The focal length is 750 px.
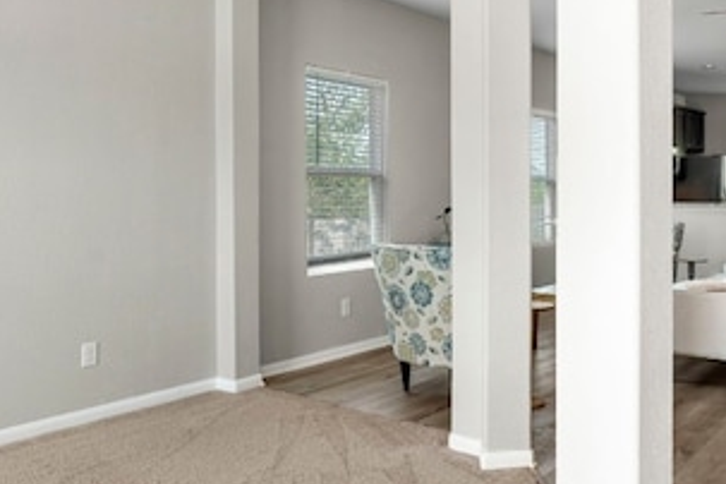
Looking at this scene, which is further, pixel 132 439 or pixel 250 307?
pixel 250 307

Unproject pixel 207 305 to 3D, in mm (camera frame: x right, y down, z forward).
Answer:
(-897, 365, 4644)

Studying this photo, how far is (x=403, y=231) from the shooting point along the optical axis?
19.1 feet

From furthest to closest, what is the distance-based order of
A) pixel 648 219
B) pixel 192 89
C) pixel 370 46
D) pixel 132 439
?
1. pixel 370 46
2. pixel 192 89
3. pixel 132 439
4. pixel 648 219

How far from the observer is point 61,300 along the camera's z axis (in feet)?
13.1

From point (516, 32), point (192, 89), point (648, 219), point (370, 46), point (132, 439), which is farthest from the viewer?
point (370, 46)

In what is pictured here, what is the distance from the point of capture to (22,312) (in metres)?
3.86

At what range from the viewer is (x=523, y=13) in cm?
308

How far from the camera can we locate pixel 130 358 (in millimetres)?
4290

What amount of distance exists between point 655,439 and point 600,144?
0.68m

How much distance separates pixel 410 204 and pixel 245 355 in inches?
74.6

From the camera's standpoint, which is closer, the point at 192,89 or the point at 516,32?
the point at 516,32

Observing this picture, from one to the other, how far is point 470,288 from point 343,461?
3.01ft

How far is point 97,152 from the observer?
408 centimetres

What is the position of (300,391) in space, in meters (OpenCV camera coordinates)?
(-0.34, 0.88, 4.59)

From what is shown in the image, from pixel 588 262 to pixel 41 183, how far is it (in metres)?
3.06

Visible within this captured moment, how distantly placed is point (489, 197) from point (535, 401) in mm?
1402

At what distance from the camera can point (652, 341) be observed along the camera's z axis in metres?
1.63

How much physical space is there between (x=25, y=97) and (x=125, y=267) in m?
1.00

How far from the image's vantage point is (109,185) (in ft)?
13.6

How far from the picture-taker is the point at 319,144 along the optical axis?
17.6 ft

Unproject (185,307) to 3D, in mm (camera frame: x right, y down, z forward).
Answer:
(-997, 368, 4535)

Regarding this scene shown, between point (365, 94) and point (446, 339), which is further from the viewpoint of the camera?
point (365, 94)
